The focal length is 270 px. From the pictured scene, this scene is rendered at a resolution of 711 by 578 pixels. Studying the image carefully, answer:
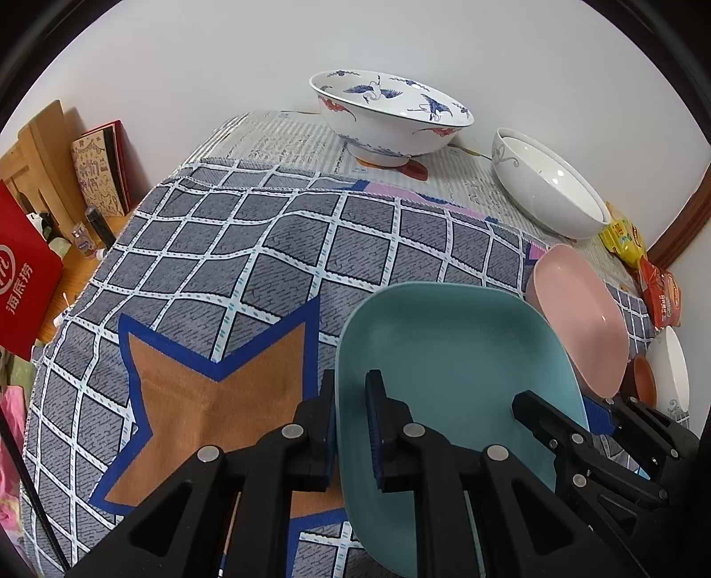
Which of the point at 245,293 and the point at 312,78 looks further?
the point at 312,78

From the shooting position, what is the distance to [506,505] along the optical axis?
0.150 feet

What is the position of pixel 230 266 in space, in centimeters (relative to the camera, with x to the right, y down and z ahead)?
(-7.4, -2.6, 15.5)

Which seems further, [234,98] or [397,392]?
[234,98]

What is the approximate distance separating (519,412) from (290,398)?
0.129 meters

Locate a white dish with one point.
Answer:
(678, 374)

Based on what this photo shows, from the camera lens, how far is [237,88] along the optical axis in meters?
0.288

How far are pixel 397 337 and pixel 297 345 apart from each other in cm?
5.6

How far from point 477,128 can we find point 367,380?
1.347 feet

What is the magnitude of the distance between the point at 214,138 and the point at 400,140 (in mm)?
232

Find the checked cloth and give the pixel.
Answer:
(222, 249)

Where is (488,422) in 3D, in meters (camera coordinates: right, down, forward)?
(0.077, 0.064, 0.131)

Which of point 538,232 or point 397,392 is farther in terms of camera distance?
point 538,232

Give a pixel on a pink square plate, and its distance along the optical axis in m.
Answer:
(578, 311), 0.204 m

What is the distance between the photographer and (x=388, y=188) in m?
0.233

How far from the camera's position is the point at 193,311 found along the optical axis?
0.434 feet

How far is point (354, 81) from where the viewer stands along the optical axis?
0.260m

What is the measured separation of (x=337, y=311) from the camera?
168 mm

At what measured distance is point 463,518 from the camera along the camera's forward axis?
1.74 inches

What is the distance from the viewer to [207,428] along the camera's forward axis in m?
0.115

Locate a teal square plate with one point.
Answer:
(445, 347)
